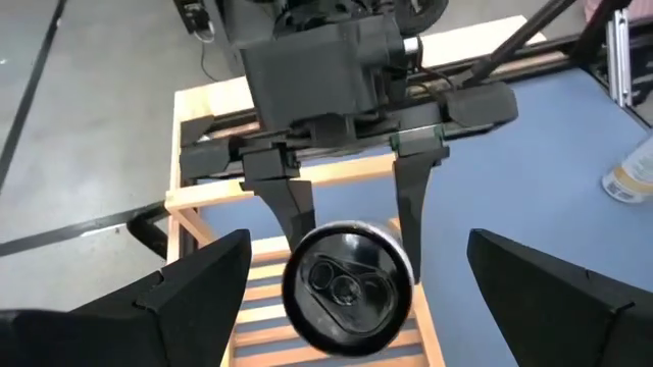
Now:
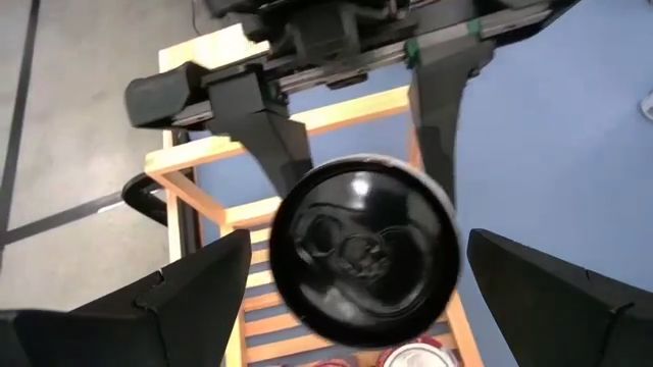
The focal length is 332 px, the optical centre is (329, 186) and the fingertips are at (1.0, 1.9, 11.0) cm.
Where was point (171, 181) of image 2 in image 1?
[184, 216]
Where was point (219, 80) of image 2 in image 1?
[252, 151]
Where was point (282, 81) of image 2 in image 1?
[297, 152]
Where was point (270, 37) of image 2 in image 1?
[293, 126]
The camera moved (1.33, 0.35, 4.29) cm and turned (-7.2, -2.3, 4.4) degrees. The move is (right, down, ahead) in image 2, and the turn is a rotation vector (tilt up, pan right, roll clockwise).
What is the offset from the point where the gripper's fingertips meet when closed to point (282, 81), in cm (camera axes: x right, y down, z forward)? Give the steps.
In image 1: (297, 152)
Lens distortion: small
Corrected for the turn = (297, 152) rotated by (7.2, 2.3, -4.4) degrees = (306, 111)
Parallax in y = 111 - 81 = 30 px
Pixels from centre = 111 - 186 = -75 px
Depth = (focal length * move down - pixels from centre * move ahead) / parallax = (332 * 0.35 - (-75) * 4.29) / 30 = (116.2 - (-321.75)) / 30 = 437.95 / 30 = 14.6 cm
Right of the camera = (x - centre x) * depth / focal length = (282 - 329) * 14.6 / 332 = -2.1 cm
Down from the camera = (y - centre y) * depth / focal length = (81 - 186) * 14.6 / 332 = -4.6 cm
Offset = (right, down, depth) - fingertips = (-2.1, -4.6, 14.6) - (1.0, 1.9, 11.0) = (-3.1, -6.5, 3.6) cm
Is that point where the fingertips would close? no
